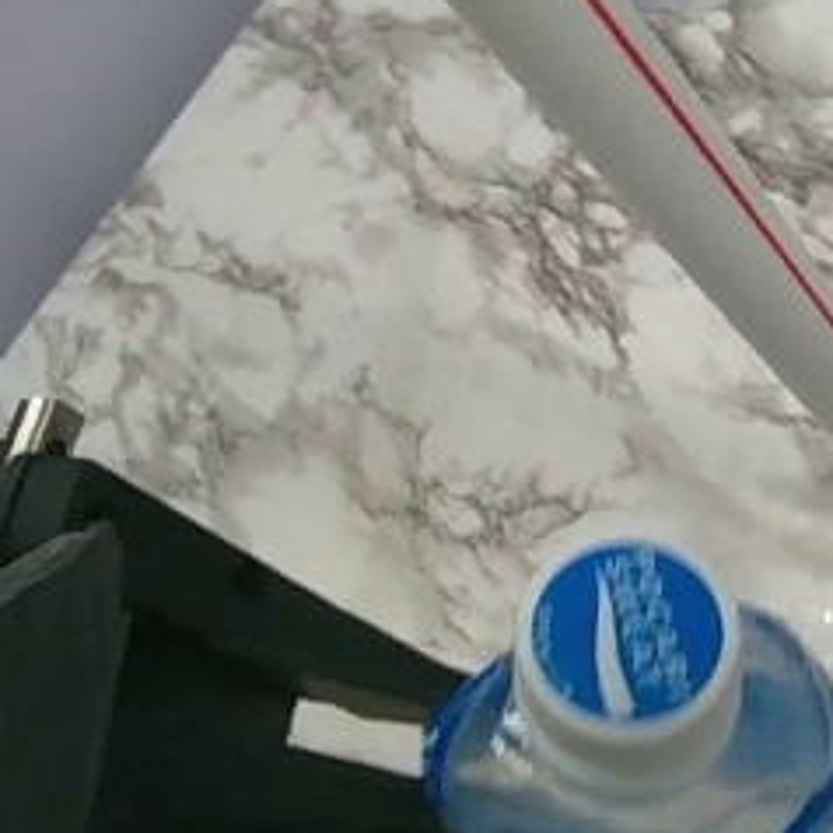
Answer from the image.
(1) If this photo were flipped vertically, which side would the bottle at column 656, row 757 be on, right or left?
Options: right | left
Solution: right
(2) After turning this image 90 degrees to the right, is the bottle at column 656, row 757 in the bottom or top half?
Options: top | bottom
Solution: bottom
